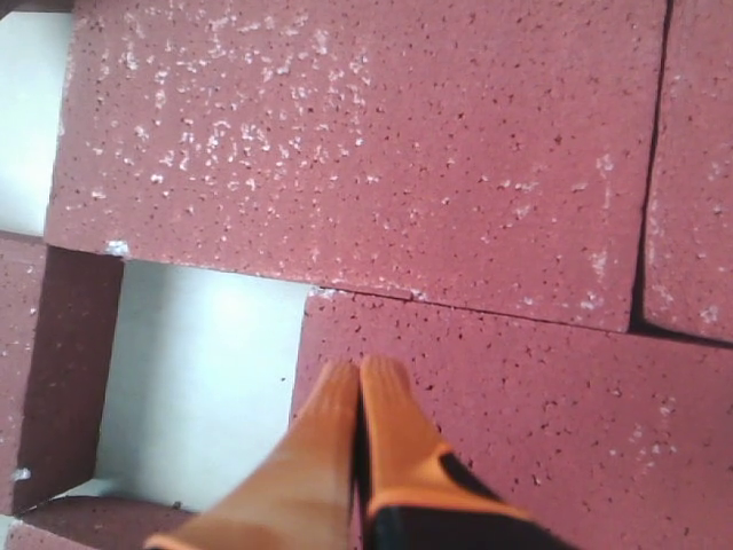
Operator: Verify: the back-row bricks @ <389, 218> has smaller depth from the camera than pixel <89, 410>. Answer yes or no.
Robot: Yes
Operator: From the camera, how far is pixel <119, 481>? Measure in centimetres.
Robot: 28.4 cm
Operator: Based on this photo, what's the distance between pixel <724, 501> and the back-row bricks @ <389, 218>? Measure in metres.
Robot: 0.136 m
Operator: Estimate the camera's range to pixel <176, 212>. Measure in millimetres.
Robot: 231 mm
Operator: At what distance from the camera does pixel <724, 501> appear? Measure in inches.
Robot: 6.7 in
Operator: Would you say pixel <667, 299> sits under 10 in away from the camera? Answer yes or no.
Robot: Yes
